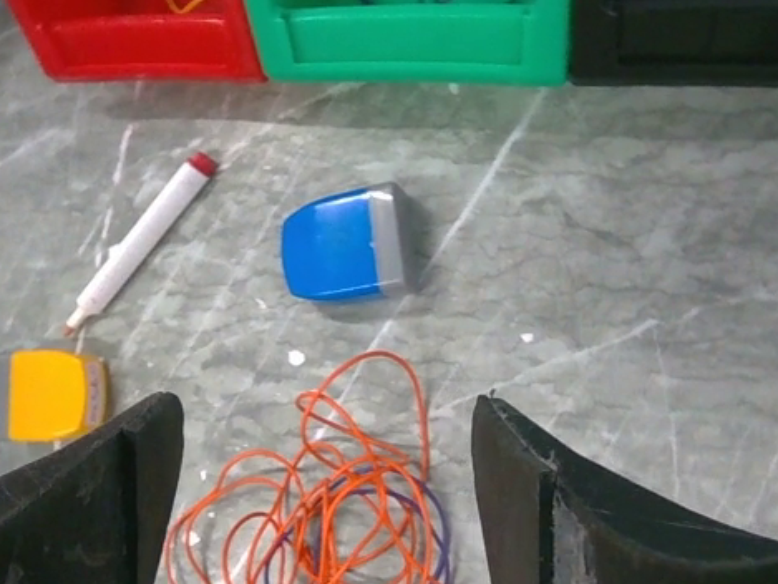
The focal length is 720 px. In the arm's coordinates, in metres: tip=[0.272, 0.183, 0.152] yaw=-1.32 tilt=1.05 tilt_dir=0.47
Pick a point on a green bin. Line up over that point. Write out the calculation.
Green bin: at (488, 37)
Spot straight below the gripper: (472, 420)
Gap right in the image: about 0.019 m
Gap up in the image: about 0.134 m
Image right, in the arm's axes = (cos(yaw), sin(yaw)) = (cos(-1.32), sin(-1.32)) = (0.248, -0.969)
Image up, in the arm's axes = (-sin(yaw), cos(yaw)) = (0.969, 0.248)
Move = gap right * image right + gap up * image up = 0.019 * (0.248, -0.969) + 0.134 * (0.969, 0.248) = (0.135, 0.015) m
New position = tip + move = (0.272, 0.183) + (0.135, 0.015) = (0.407, 0.198) m
Length of the move = sqrt(0.135^2 + 0.015^2) = 0.136 m
Lined up to begin with (within 0.02 m)? 0.136 >= 0.02, so no
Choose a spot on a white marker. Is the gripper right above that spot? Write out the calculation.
White marker: at (196, 171)
Spot straight below the gripper: (472, 420)
Gap right in the image: about -0.122 m
Gap up in the image: about 0.114 m
Image right, in the arm's axes = (cos(yaw), sin(yaw)) = (cos(-1.32), sin(-1.32)) = (0.248, -0.969)
Image up, in the arm's axes = (-sin(yaw), cos(yaw)) = (0.969, 0.248)
Move = gap right * image right + gap up * image up = -0.122 * (0.248, -0.969) + 0.114 * (0.969, 0.248) = (0.080, 0.146) m
New position = tip + move = (0.272, 0.183) + (0.080, 0.146) = (0.352, 0.329) m
Length of the move = sqrt(0.080^2 + 0.146^2) = 0.166 m
Lined up (within 0.02 m)? 0.166 >= 0.02, so no
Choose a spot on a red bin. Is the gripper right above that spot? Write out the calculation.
Red bin: at (108, 34)
Spot straight below the gripper: (472, 420)
Gap right in the image: about -0.145 m
Gap up in the image: about 0.167 m
Image right, in the arm's axes = (cos(yaw), sin(yaw)) = (cos(-1.32), sin(-1.32)) = (0.248, -0.969)
Image up, in the arm's axes = (-sin(yaw), cos(yaw)) = (0.969, 0.248)
Move = gap right * image right + gap up * image up = -0.145 * (0.248, -0.969) + 0.167 * (0.969, 0.248) = (0.126, 0.182) m
New position = tip + move = (0.272, 0.183) + (0.126, 0.182) = (0.398, 0.365) m
Length of the move = sqrt(0.126^2 + 0.182^2) = 0.221 m
Lined up (within 0.02 m)? 0.221 >= 0.02, so no
